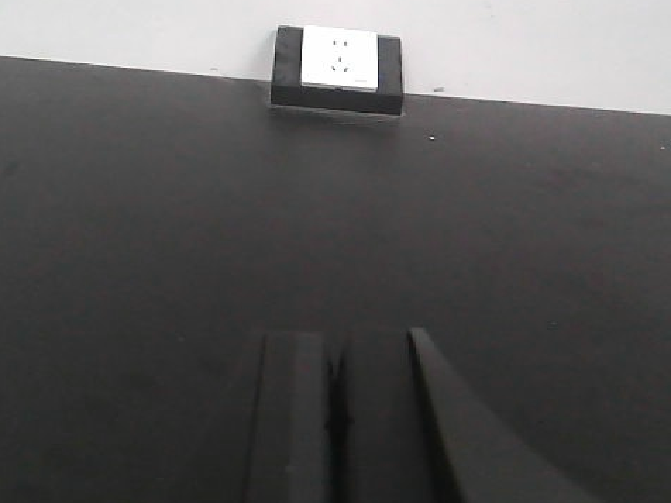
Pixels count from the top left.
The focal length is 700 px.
* **wall socket pixel:** (337,68)
* **the point at (367,58) → the point at (207,52) length:** 0.191 metres.
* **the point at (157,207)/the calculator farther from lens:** Not visible.
